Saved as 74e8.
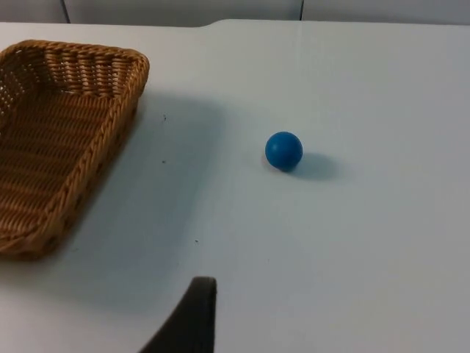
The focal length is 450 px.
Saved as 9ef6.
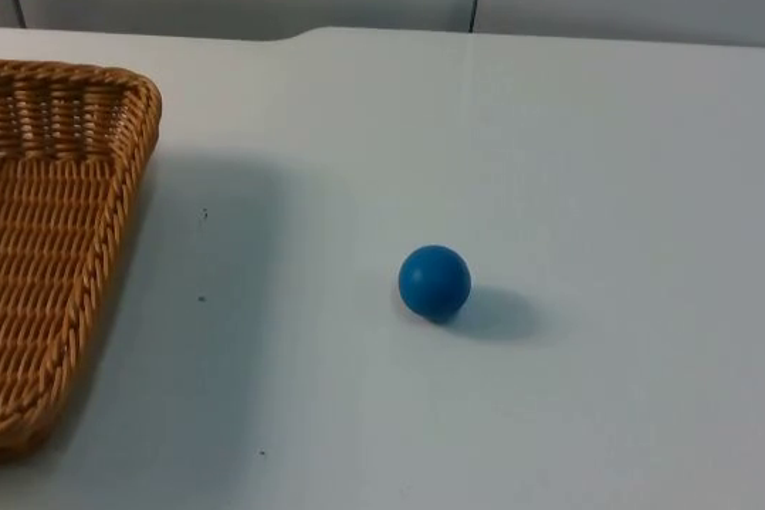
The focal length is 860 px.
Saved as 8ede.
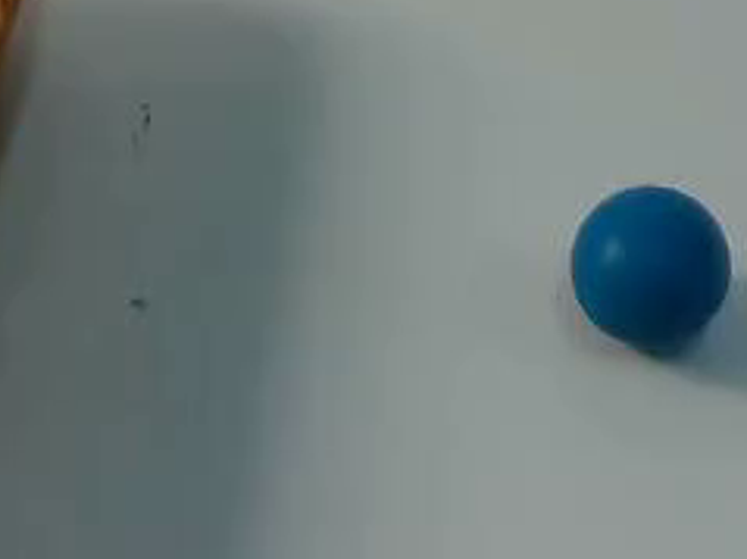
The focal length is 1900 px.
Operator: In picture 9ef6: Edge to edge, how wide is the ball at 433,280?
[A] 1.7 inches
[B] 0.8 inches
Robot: [A]
